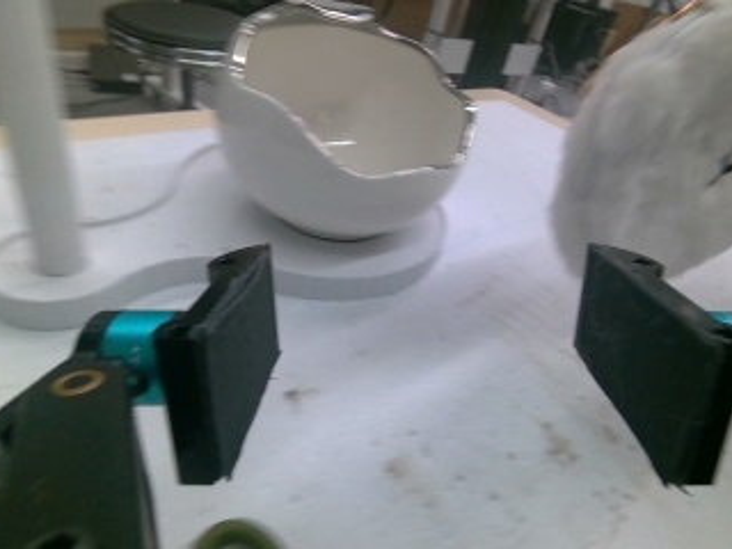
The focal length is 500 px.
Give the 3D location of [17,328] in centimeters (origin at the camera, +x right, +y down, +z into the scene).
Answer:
(-14.2, 2.2, 20.6)

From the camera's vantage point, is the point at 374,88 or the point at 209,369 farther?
the point at 374,88

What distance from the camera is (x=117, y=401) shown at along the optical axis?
0.212 feet

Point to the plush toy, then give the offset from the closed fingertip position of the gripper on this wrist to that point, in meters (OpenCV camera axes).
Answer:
(701,138), offset (0.125, -0.064, 0.085)

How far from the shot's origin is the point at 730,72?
0.608ft

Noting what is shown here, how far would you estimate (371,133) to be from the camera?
0.314 metres

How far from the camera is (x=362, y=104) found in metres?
0.313

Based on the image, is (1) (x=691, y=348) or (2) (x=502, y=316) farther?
(2) (x=502, y=316)

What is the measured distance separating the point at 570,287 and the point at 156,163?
10.74 inches

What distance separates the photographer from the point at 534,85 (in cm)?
329.6

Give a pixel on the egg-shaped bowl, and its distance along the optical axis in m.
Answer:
[346, 126], 0.316 m

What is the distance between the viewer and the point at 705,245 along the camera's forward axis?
218 mm

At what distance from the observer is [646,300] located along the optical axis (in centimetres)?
8.3

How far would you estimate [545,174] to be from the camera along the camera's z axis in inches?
18.06

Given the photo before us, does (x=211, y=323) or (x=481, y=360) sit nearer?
(x=211, y=323)

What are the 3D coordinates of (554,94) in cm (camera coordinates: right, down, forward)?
(126.6, -120.2, 326.8)

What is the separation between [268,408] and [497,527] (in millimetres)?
98

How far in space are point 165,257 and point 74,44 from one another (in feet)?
7.781

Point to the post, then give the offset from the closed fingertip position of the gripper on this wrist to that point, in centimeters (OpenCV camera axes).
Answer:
[21, 126], offset (-13.5, -5.9, 6.5)

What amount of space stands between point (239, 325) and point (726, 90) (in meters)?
0.211
